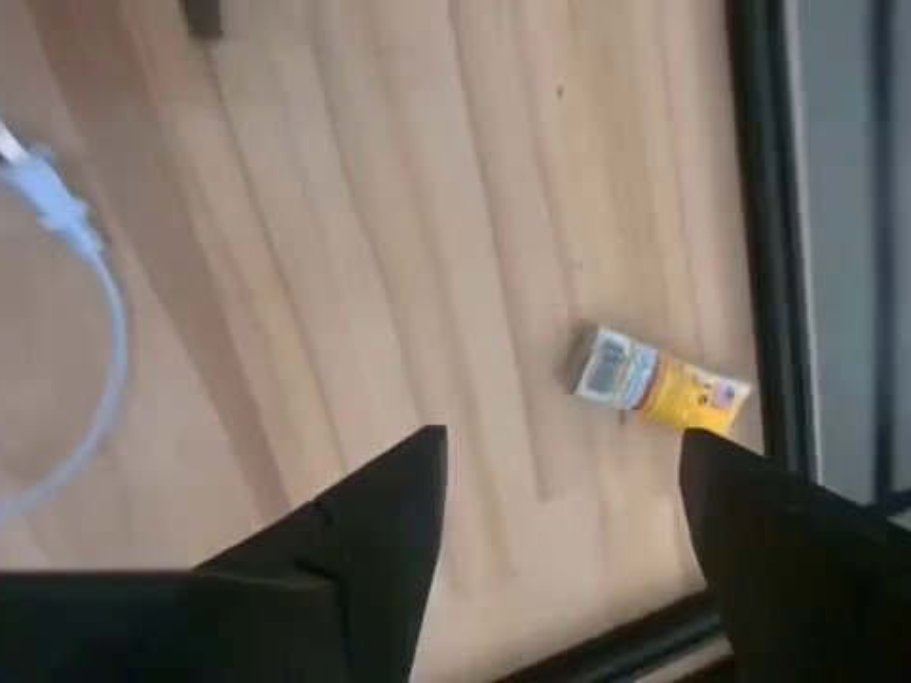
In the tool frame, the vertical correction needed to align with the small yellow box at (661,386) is 2.6 inches down.
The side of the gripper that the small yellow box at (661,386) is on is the right.
